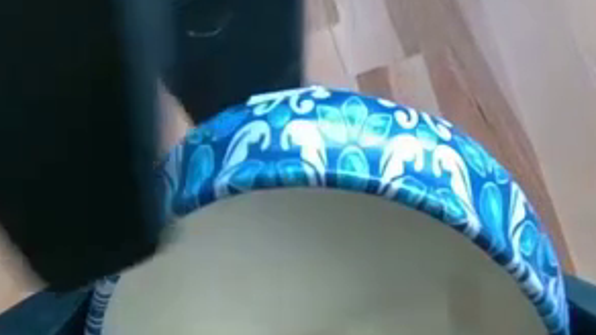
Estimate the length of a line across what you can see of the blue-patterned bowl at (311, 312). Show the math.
Actual span: about 5.8 cm
Opposite edges: (88, 312), (566, 312)
Span in pixels = 566 - 88 = 478 px
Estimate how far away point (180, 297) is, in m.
0.09
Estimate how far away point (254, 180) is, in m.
0.07
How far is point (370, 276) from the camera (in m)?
0.09
